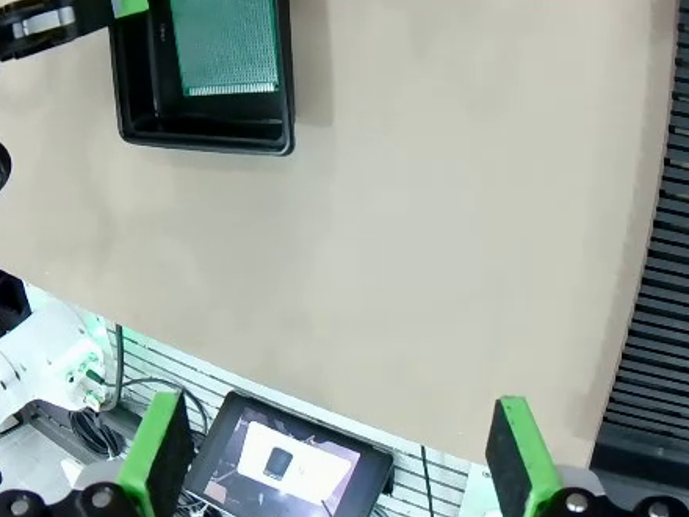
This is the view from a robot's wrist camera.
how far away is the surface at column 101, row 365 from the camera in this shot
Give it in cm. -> 85.9 cm
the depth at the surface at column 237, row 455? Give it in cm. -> 68.6 cm
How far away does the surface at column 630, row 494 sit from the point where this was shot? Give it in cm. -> 28.7 cm
